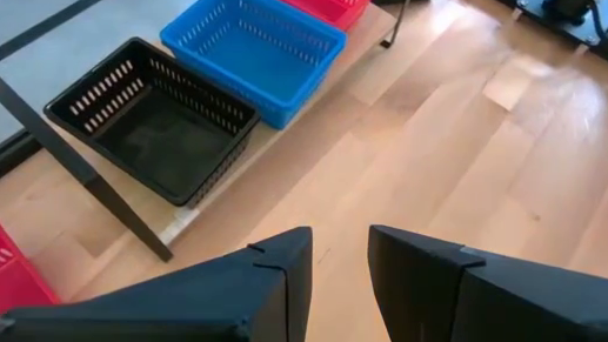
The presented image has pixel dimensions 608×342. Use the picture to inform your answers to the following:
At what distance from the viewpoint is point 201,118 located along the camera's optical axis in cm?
41.4

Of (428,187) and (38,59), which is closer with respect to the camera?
(428,187)

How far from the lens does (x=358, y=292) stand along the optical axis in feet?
1.285

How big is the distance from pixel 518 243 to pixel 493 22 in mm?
382

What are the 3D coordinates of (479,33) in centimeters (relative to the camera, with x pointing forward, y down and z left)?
(60.1, -21.5, -27.4)

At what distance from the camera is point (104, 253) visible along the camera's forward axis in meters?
0.383

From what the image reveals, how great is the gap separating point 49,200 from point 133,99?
0.140 metres

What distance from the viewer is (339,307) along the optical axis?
0.381 meters

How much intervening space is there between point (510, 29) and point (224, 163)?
53.2cm

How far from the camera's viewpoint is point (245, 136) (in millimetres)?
351

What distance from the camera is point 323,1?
50.7 centimetres

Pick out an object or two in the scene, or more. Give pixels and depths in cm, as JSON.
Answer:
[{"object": "black basket", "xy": [155, 120], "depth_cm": 41.0}, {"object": "blue basket", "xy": [254, 44], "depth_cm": 45.4}]

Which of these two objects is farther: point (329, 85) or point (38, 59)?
point (38, 59)

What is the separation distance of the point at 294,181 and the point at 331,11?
237mm

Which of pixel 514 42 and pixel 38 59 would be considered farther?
pixel 38 59

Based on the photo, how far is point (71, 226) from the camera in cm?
39.2

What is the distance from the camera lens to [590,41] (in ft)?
1.810

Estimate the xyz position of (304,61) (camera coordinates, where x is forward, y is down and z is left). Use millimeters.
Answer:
(444, -126, 0)
